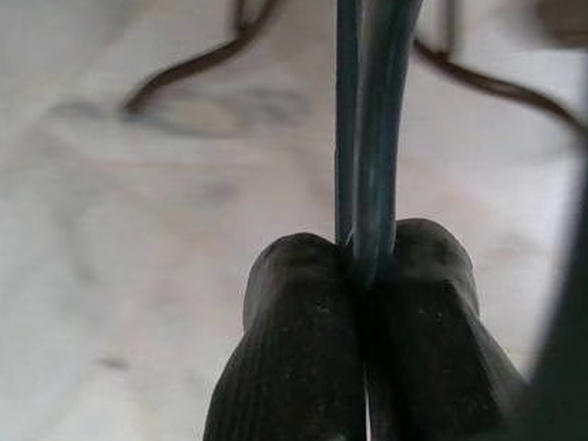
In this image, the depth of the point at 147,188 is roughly 0.81m.
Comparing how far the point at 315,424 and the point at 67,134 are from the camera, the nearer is the point at 315,424.
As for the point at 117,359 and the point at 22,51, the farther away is the point at 22,51.
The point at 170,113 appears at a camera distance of 0.84m.
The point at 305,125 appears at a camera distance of 0.81m.
